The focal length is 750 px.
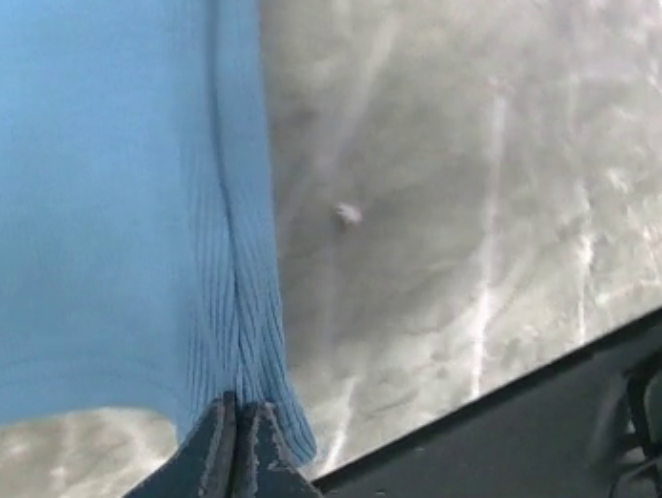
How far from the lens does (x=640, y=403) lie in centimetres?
25.4

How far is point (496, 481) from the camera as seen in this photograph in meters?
0.248

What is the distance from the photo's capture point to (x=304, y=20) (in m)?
0.204

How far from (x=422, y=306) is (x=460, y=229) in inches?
1.00

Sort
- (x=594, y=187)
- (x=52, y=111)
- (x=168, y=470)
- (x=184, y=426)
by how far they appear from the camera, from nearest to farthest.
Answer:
(x=168, y=470) < (x=52, y=111) < (x=184, y=426) < (x=594, y=187)

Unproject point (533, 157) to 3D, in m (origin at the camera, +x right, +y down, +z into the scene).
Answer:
(0.060, -0.027, 0.234)

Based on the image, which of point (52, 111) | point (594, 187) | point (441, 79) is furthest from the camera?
point (594, 187)

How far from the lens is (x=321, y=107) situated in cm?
20.9

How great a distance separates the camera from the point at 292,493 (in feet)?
0.306

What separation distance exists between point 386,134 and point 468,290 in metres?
0.055

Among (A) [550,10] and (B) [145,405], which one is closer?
(B) [145,405]

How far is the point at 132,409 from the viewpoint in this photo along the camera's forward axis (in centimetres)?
20.6

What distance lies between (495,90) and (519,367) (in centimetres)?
8.7

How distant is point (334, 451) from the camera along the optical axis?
0.228 meters

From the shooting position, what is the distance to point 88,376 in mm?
190

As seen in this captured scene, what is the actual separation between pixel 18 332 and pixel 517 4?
0.539 feet

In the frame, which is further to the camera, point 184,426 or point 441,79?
point 441,79

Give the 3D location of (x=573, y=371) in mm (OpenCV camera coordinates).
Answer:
(80, 41, 251)

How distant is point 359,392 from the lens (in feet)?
0.747

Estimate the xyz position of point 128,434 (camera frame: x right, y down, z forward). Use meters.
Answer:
(-0.058, 0.053, 0.206)

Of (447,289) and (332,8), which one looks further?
(447,289)

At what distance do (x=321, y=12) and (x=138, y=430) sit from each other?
0.411 feet
